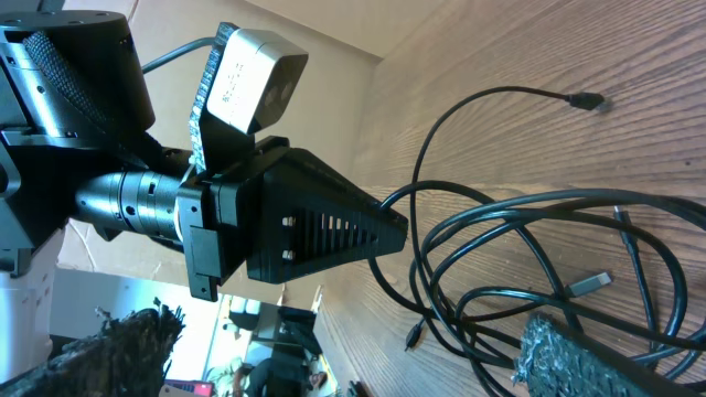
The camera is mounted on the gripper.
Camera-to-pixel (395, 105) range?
About 834 mm
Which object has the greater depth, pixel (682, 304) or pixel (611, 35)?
Pixel (611, 35)
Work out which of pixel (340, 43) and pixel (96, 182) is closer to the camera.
Pixel (96, 182)
